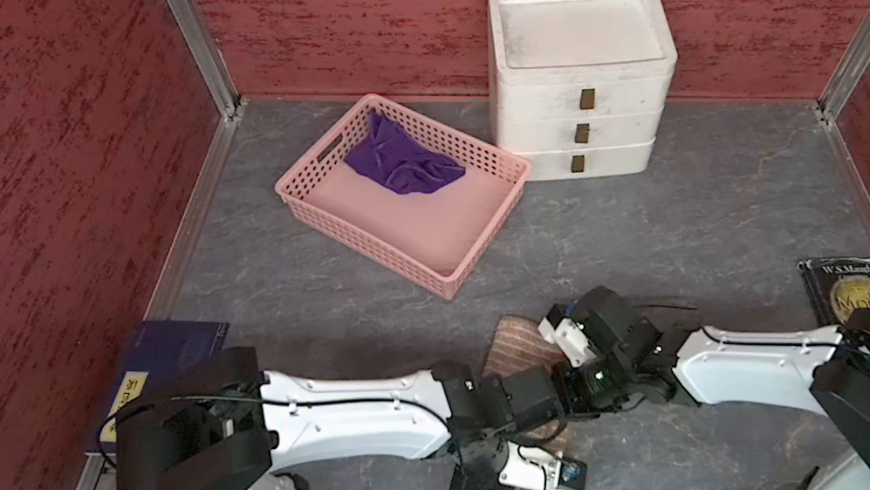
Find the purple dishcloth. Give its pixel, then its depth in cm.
(391, 157), 110.0 cm
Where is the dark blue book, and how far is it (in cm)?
(190, 346), 91.0 cm
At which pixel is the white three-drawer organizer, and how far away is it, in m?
(577, 106), 0.977 m
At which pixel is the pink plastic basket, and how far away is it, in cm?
(436, 238), 103.9 cm
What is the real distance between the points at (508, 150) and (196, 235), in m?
0.540
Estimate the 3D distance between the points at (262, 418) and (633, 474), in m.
0.543
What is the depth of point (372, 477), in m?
0.810
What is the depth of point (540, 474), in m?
0.691
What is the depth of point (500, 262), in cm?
101.2
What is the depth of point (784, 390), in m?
0.546
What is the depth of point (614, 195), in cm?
109.8
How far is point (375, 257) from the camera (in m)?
0.991
